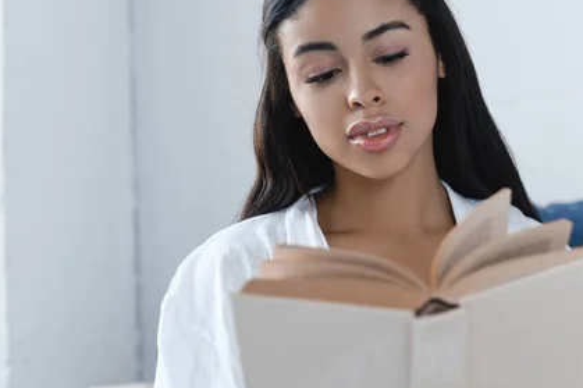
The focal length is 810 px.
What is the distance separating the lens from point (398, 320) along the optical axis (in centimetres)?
59

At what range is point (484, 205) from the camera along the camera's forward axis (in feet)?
2.27

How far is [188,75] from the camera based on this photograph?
2.16 m

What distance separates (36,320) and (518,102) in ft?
3.81

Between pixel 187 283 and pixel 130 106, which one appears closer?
pixel 187 283

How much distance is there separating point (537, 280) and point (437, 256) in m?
0.08

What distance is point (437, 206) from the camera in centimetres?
109

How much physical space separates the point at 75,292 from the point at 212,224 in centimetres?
37

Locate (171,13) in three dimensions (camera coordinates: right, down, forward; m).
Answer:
(-0.33, -0.49, 2.21)

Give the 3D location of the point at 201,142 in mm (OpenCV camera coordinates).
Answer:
(-235, -134, 2111)

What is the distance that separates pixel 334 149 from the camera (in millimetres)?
953

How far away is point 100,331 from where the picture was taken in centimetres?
205

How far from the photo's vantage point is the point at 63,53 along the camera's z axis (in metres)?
2.03

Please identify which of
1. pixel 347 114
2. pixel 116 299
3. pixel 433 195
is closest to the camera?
pixel 347 114

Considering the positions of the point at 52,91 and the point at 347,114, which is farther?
the point at 52,91

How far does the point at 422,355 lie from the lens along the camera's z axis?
1.99ft

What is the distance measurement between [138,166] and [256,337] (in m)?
1.68

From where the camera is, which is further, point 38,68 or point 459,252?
point 38,68

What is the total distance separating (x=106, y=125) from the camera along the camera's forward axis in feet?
7.07

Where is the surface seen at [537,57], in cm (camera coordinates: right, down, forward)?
(48, -27, 159)

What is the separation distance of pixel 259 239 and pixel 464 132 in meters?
0.32

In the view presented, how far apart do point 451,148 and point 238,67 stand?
1037 millimetres

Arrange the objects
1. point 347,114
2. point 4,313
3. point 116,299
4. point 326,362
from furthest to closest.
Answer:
point 116,299, point 4,313, point 347,114, point 326,362
